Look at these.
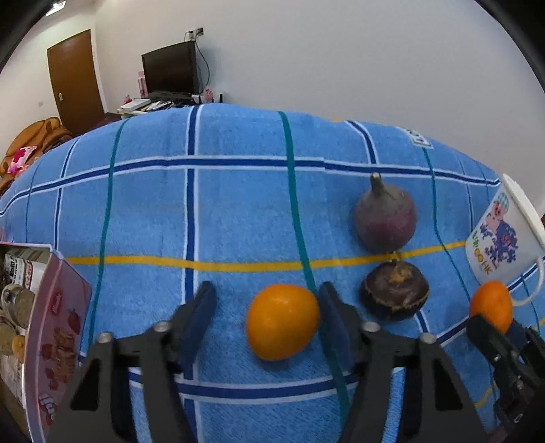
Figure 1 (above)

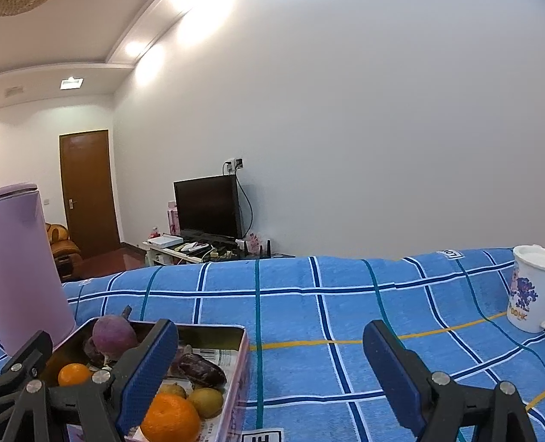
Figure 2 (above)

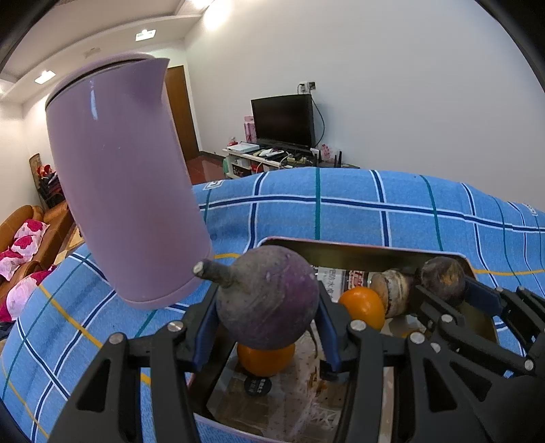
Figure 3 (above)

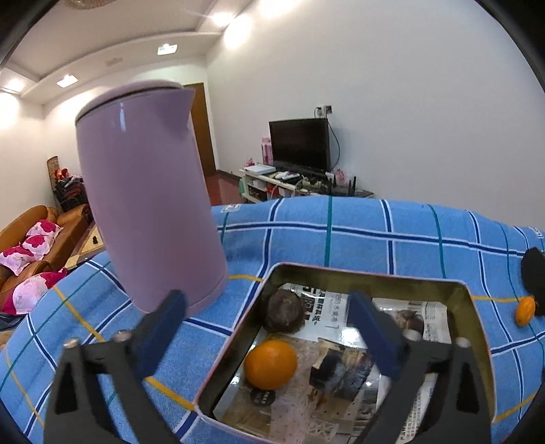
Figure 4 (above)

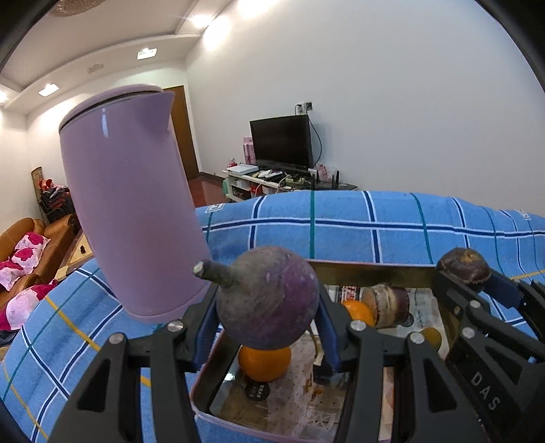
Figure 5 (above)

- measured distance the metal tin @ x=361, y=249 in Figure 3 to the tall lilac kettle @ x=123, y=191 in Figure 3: 19.8 cm
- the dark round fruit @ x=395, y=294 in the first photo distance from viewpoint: 10.3 cm
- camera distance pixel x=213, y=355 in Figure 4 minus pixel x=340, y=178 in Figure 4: -130.0 cm
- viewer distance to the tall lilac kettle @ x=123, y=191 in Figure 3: 12.7 cm
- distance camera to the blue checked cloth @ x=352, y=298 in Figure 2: 32.1 cm
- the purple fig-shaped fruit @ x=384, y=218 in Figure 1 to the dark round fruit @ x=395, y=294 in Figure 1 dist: 5.1 cm
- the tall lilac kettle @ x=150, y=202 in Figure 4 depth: 15.0 cm
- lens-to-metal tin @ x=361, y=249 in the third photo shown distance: 16.5 cm
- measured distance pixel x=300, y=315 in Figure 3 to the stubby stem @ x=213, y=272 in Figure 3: 4.0 cm
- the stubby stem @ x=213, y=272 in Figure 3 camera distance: 8.1 cm
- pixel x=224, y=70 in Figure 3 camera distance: 214.5 cm
